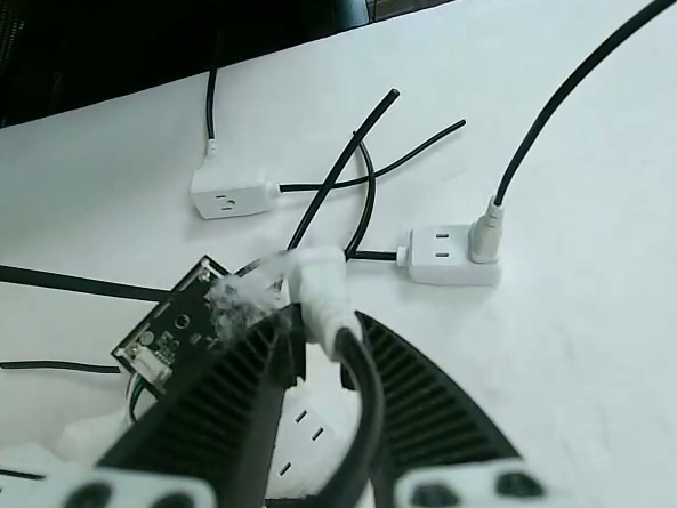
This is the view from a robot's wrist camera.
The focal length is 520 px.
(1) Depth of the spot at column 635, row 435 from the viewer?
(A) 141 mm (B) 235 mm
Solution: B
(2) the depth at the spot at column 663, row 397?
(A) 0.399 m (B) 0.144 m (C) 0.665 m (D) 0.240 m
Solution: D
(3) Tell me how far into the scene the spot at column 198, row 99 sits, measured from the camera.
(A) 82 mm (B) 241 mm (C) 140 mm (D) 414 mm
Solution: D
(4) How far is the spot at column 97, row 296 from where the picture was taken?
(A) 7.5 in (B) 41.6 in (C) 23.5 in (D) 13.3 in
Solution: D
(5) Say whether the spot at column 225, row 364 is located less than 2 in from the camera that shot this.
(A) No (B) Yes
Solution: A
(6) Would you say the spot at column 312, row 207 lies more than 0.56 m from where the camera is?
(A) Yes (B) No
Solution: B
